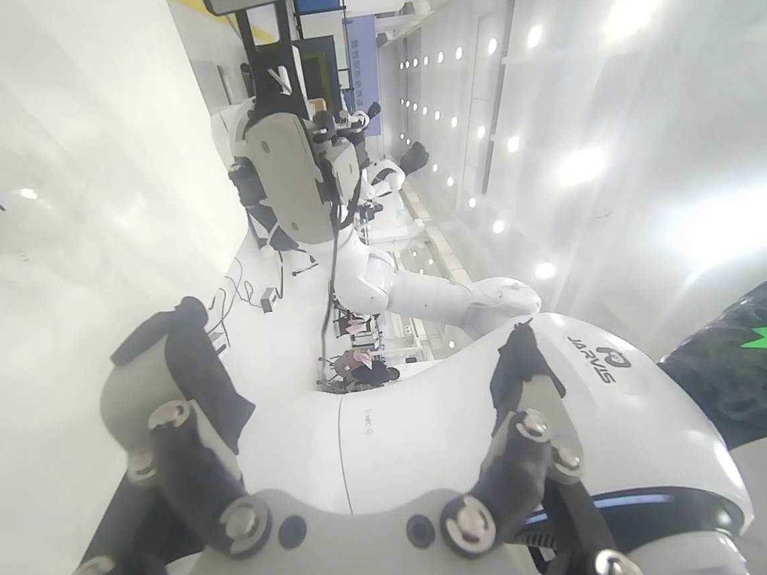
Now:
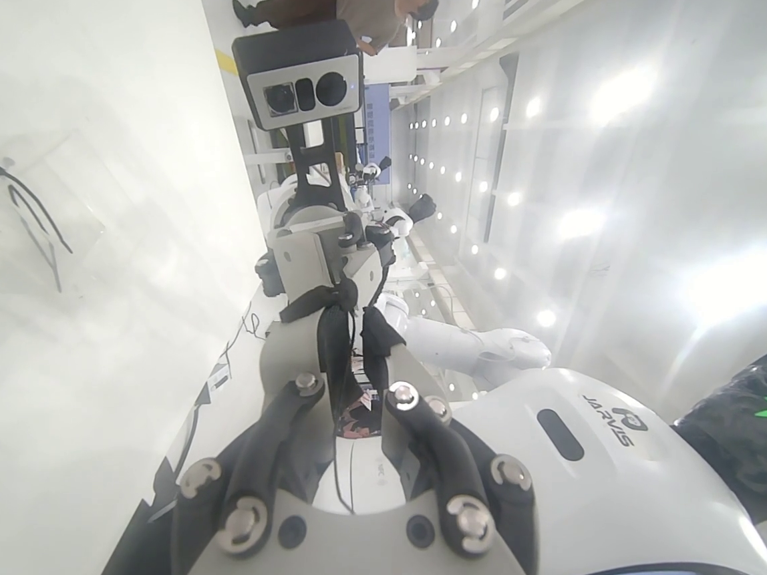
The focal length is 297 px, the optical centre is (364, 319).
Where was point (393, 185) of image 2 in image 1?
[384, 137]
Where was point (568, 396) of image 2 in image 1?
[554, 338]
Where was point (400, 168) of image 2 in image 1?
[391, 116]
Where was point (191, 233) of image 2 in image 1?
[152, 188]
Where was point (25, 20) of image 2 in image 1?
out of view
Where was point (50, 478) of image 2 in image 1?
[22, 441]
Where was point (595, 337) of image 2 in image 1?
[593, 287]
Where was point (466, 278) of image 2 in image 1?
[463, 234]
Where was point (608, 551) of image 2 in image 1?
[585, 480]
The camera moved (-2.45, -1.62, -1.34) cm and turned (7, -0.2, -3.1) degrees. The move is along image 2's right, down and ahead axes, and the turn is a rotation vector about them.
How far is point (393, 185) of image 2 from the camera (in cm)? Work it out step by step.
Same point in image 1: (384, 137)
Lens distortion: small
With the camera's turn undone = (384, 137) rotated by (-7, 0.2, 3.1) degrees = (392, 185)
Disparity in x = 392 - 393 = -1 px, too small to triangulate
Depth by eye ≈ 659.7 cm
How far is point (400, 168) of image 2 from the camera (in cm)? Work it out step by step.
Same point in image 1: (391, 116)
Lens distortion: small
With the camera's turn undone = (391, 116) rotated by (-7, 0.2, 3.1) degrees = (399, 167)
Disparity in x = 399 - 400 = -1 px, too small to triangulate
Depth by eye ≈ 675.5 cm
